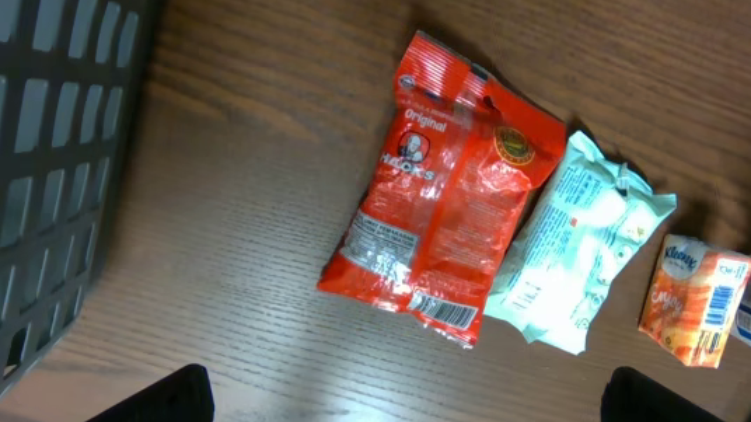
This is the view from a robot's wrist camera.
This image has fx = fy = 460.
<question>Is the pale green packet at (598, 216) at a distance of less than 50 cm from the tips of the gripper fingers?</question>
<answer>yes</answer>
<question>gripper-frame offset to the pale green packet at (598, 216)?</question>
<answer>right 12.2 cm, then down 4.5 cm, then forward 18.8 cm</answer>
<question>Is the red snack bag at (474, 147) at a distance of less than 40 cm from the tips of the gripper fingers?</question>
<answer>yes</answer>
